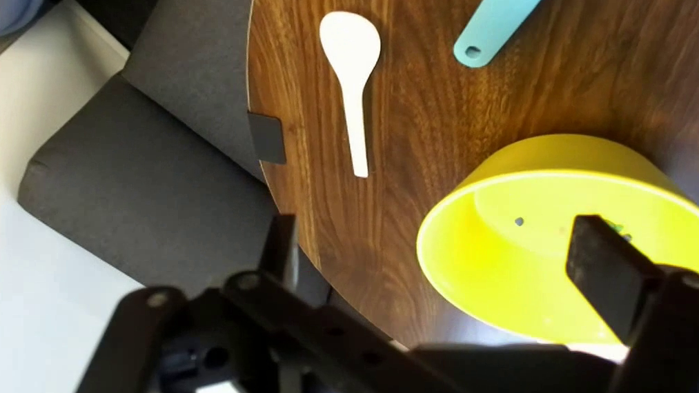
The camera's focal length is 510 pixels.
Q: Please report the distance between the lens and the surface at (252, 240).
A: 150.2 cm.
Q: Using depth, how far is the surface at (217, 0) from the surface at (521, 229)?
A: 102.1 cm.
Q: I want to know how far the surface at (217, 0) is from the camera.
A: 117.1 cm.
